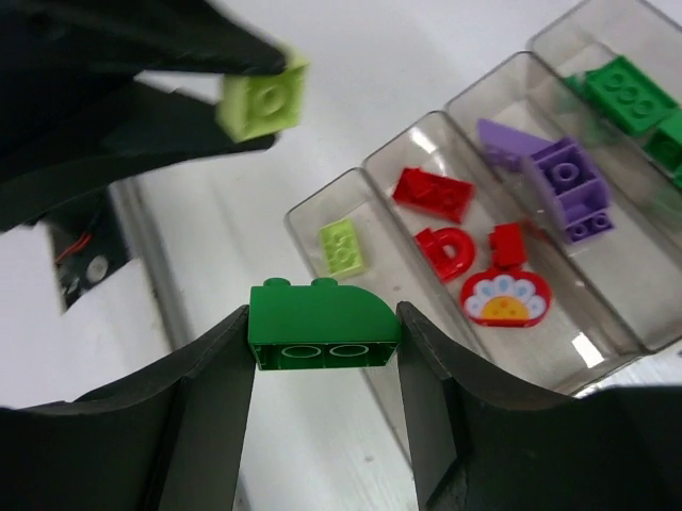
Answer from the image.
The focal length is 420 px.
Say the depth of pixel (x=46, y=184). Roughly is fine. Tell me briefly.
Somewhere near 16 cm.

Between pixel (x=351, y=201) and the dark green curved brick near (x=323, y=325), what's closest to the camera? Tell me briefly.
The dark green curved brick near (x=323, y=325) is closer.

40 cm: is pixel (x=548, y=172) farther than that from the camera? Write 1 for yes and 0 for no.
0

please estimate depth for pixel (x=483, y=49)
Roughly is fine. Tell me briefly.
Maybe 40 cm.

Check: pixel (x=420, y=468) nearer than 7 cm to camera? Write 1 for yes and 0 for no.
0

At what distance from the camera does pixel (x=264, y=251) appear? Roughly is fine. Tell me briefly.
About 43 cm.

